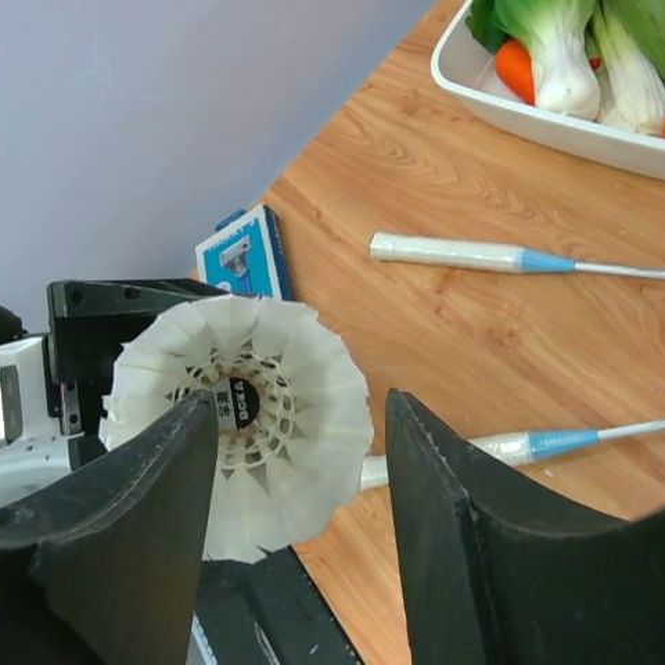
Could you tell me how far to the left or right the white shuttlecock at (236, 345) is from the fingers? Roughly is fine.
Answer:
Left: 1 cm
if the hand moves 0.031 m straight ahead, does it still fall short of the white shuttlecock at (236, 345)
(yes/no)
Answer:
No
